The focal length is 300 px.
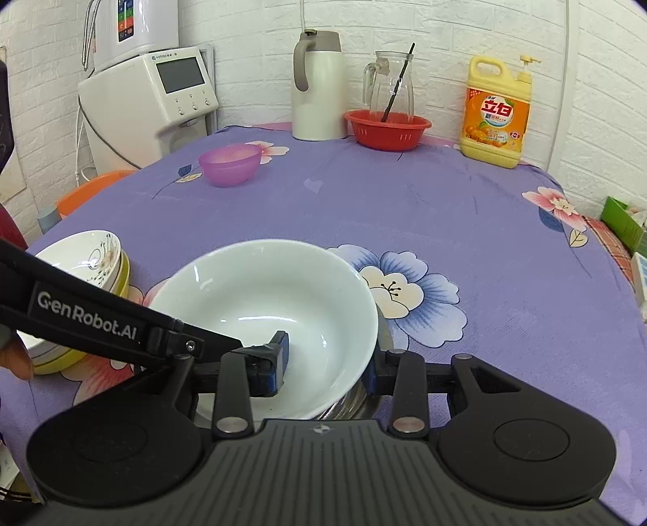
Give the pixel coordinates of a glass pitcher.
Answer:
(390, 88)

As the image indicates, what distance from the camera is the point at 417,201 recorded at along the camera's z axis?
386 mm

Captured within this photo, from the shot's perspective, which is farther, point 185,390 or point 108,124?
point 108,124

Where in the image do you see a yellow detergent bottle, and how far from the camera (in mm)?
(495, 117), 490 mm

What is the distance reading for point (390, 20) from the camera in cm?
52.3

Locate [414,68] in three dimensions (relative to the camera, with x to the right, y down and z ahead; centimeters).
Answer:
(21.3, -46.4, 57.9)

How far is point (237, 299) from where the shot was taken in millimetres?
161

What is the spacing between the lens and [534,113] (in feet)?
1.727

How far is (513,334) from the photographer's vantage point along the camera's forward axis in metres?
0.204

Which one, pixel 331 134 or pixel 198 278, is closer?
pixel 198 278

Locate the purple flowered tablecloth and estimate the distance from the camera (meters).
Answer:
(404, 202), 0.380 meters

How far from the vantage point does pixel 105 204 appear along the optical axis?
1.328 feet

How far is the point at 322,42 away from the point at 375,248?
19.36 inches

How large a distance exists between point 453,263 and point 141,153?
0.830 metres

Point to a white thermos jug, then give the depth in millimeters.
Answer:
(318, 88), 545 millimeters

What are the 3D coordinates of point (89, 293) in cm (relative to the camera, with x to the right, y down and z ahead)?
(-6.2, 0.8, 6.2)

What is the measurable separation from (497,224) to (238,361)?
1.200ft

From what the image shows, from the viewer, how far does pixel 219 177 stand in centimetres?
40.6

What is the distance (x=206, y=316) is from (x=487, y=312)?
0.697ft

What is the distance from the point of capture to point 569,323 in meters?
0.206

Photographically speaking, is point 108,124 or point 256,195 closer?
point 256,195

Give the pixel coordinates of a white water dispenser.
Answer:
(154, 96)
